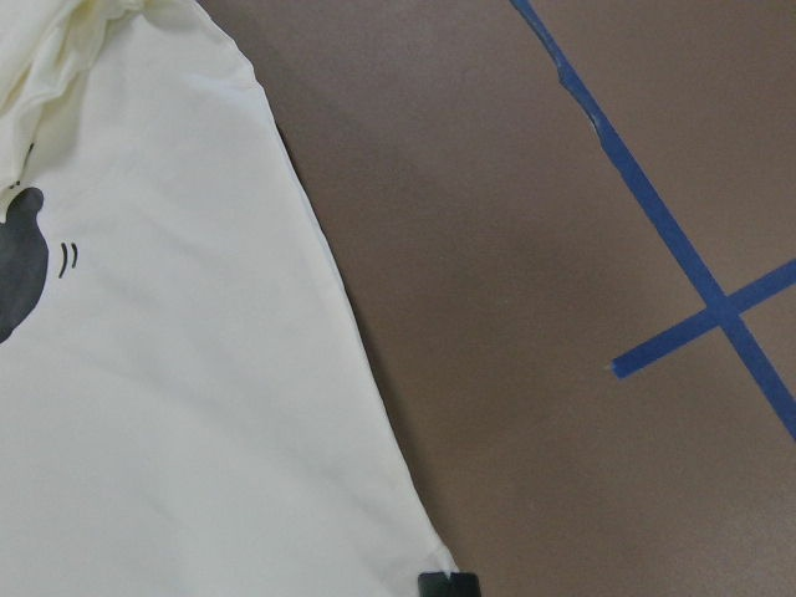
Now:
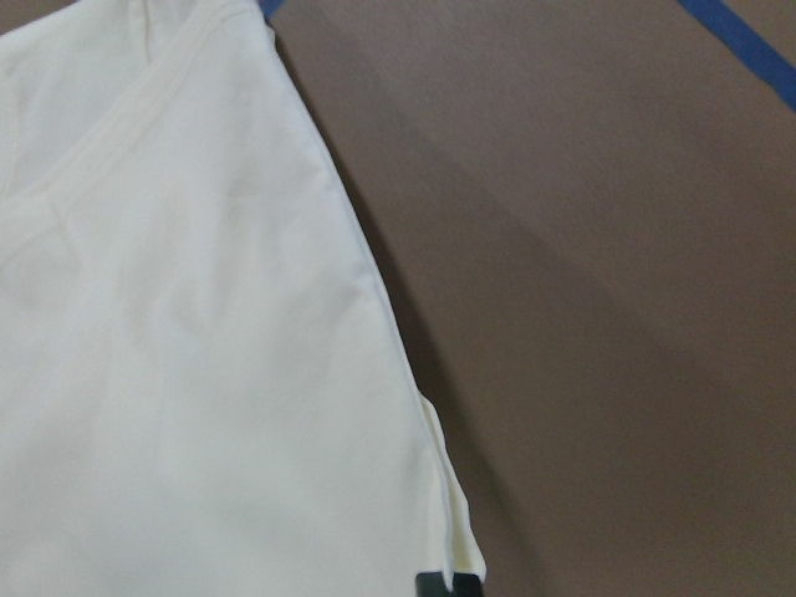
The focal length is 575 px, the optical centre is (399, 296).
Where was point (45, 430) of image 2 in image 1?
out of view
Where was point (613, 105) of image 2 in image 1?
out of view
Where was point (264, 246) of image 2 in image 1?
[141, 28]
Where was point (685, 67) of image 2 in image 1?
out of view
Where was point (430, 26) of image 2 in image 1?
out of view
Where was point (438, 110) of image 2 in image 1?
out of view
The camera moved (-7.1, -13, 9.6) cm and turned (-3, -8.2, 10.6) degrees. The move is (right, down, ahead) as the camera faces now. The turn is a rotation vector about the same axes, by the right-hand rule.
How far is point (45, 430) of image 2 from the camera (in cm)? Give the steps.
In image 1: out of view, so can't triangulate
Estimated depth ≈ 29.5 cm
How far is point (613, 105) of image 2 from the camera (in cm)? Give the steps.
In image 1: out of view, so can't triangulate
Estimated depth ≈ 21.8 cm
